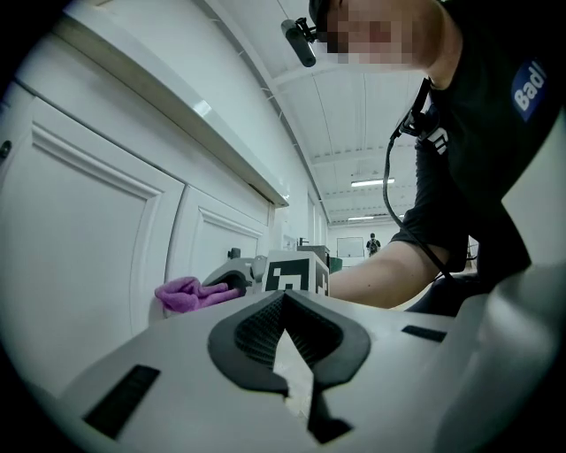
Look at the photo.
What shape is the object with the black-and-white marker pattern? Roughly a cube
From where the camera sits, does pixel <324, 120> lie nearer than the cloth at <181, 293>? No
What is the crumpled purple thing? It looks like a piece of cloth.
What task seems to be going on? Someone seems to be using hand-held grippers near some white cabinets, perhaps to handle a purple cloth.
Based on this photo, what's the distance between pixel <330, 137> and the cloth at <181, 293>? It comes to 3.13 m.
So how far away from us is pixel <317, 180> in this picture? It's 3.51 m away.
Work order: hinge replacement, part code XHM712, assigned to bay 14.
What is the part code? XHM712
